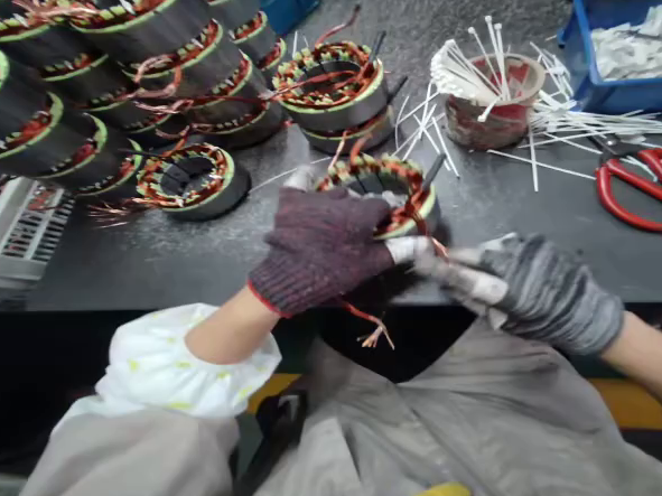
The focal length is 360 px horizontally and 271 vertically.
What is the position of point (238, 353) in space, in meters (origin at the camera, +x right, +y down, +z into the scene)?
(-0.066, 0.100, 0.278)

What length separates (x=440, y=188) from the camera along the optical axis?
38.1 cm

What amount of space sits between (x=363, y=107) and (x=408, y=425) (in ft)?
1.317

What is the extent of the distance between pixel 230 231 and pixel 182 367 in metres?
0.210

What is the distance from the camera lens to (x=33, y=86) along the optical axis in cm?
32.8

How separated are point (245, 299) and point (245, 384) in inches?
3.55

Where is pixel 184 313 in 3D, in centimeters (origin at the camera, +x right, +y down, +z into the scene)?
(-12.9, 7.5, 33.4)

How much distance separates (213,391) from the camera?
27.4 cm

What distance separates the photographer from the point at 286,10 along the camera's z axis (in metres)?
0.511

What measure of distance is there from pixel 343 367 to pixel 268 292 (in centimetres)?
32.3

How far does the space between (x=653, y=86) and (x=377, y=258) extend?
366mm

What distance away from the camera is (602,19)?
39.0cm

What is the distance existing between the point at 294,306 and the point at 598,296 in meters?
0.225

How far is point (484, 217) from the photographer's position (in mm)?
362

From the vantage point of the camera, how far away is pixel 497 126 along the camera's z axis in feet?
1.110

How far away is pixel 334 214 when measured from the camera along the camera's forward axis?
0.801 ft

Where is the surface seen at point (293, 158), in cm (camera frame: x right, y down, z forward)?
(-4.8, -15.5, 44.8)

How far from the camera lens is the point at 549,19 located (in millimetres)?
424
